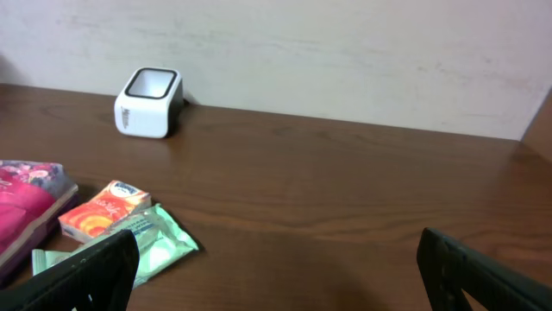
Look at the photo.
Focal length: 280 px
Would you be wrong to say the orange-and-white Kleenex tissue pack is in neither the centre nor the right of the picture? no
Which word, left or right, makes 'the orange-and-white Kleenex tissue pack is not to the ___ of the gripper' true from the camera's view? right
